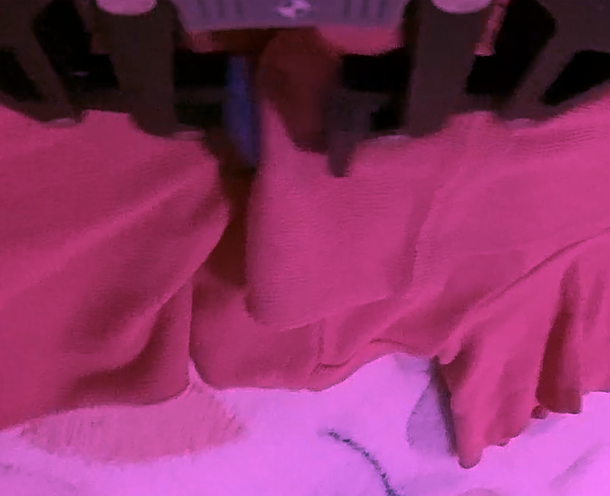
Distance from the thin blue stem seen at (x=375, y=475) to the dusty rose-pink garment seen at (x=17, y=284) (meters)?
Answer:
About 0.224 meters, straight-line.
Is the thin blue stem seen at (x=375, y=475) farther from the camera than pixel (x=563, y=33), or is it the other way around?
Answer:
The thin blue stem seen at (x=375, y=475) is more distant.
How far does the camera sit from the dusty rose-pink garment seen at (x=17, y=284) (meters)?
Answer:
About 0.164 meters from the camera.
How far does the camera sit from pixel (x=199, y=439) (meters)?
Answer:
0.236 meters from the camera.
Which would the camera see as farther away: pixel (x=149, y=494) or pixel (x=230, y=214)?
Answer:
Farther: pixel (x=149, y=494)
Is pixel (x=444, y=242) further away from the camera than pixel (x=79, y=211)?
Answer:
Yes
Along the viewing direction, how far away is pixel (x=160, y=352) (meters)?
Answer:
Roughly 0.195 meters from the viewpoint.
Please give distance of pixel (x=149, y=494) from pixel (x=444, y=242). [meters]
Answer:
My estimate is 0.173 meters.
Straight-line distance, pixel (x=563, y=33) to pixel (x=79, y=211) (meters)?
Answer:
~0.139 meters
